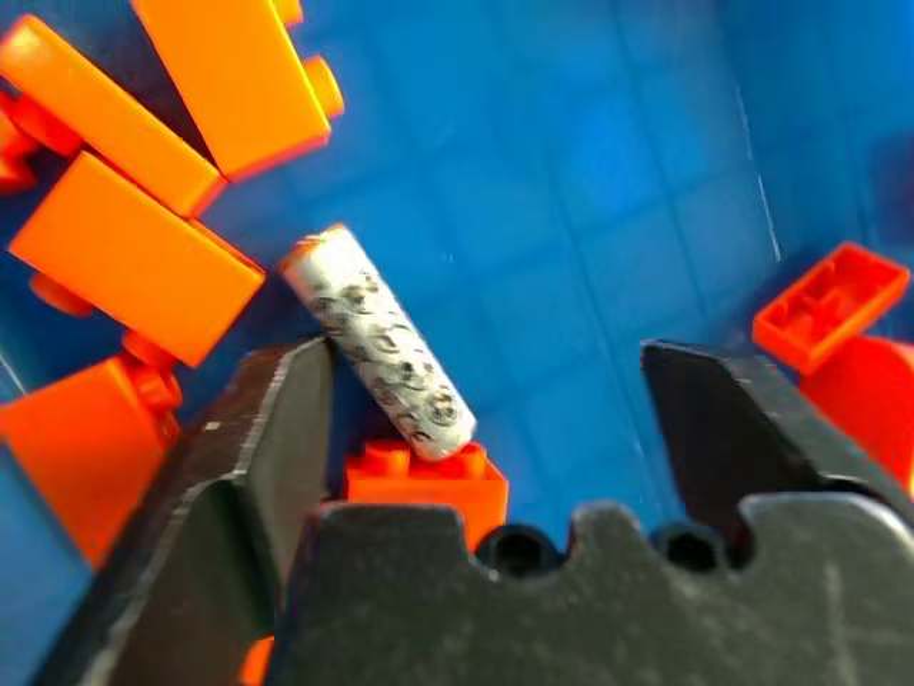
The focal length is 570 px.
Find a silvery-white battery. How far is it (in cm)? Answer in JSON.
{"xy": [329, 267], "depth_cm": 9.8}
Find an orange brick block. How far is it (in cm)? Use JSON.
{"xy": [153, 270], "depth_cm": 8.6}
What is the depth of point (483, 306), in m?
0.13
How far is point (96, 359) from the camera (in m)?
0.10
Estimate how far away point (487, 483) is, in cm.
10.9
